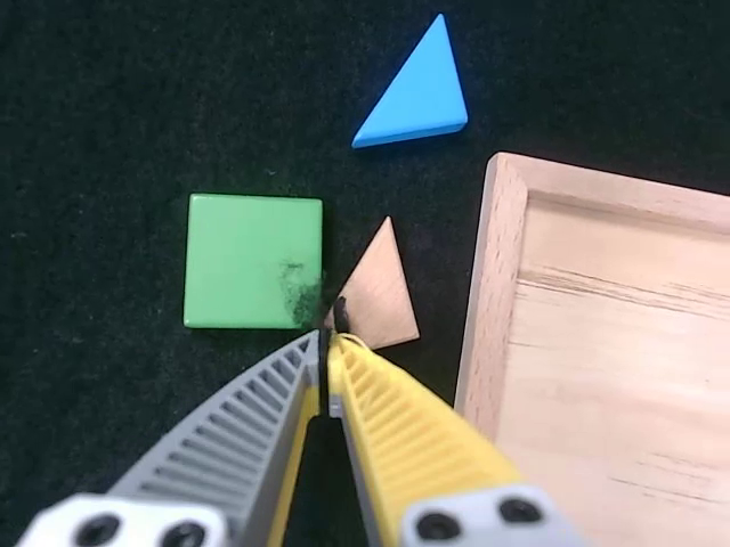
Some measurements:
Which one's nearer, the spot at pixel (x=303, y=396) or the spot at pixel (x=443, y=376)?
The spot at pixel (x=303, y=396).
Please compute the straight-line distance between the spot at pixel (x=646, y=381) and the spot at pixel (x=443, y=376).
0.059 m.
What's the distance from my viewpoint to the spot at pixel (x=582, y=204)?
0.152 m.
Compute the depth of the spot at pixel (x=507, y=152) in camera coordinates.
0.155 m.
